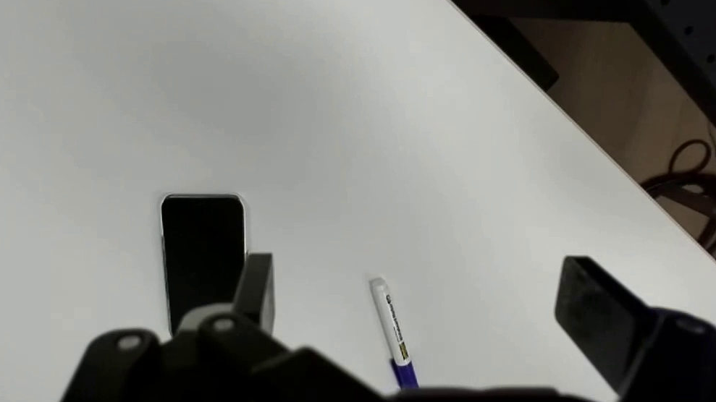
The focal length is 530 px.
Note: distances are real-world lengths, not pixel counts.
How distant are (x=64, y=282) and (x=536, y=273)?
44.2 cm

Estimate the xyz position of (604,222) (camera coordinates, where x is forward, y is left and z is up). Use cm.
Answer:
(51.1, -22.7, -2.0)

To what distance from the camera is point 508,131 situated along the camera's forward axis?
46.8cm

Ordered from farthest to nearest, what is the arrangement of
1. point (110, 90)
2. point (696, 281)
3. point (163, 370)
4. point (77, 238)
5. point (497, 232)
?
point (696, 281)
point (497, 232)
point (77, 238)
point (110, 90)
point (163, 370)

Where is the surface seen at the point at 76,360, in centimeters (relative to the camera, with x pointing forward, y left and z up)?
(49.2, 27.2, -15.4)

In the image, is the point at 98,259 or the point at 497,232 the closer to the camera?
the point at 98,259

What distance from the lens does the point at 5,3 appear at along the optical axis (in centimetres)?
38.2

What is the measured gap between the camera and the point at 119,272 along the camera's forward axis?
18.41 inches

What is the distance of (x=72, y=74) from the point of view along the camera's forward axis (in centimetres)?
40.5

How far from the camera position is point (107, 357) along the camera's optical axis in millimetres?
99

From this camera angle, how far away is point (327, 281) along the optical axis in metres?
0.50

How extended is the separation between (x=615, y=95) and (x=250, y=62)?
1210 mm

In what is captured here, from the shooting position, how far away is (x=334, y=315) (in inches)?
20.14

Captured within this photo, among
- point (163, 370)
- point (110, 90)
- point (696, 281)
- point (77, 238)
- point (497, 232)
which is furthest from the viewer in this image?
point (696, 281)

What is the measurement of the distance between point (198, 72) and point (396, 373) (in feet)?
1.14

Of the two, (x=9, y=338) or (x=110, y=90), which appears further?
(x=9, y=338)

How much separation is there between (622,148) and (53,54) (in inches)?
54.18

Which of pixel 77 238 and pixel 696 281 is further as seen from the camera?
pixel 696 281

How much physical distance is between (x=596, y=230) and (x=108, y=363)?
0.49 m

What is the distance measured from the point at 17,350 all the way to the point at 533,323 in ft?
1.65

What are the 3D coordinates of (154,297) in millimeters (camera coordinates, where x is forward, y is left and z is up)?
(480, 189, -90)

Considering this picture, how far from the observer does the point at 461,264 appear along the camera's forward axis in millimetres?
509

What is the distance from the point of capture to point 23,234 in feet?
1.45
